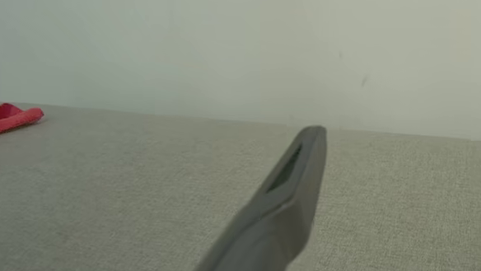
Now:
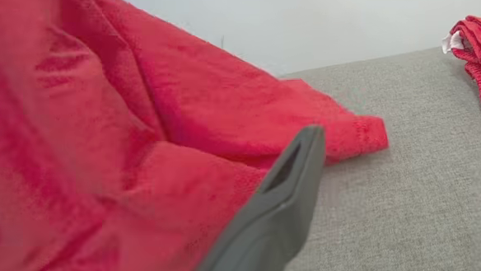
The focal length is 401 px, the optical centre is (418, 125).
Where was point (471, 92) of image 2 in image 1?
out of view
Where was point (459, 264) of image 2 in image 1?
out of view
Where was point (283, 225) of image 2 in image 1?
on the gripper
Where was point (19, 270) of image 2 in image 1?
out of view
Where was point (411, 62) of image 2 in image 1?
out of view
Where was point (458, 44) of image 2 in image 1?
out of view
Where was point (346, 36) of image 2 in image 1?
out of view
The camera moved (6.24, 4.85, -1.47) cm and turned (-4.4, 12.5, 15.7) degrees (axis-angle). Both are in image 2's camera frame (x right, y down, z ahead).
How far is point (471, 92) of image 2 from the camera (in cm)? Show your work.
Match in image 1: out of view, so can't triangulate
Estimated depth: about 33.4 cm
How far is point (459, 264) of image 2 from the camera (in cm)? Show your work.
Match in image 1: out of view, so can't triangulate
Estimated depth: about 19.5 cm
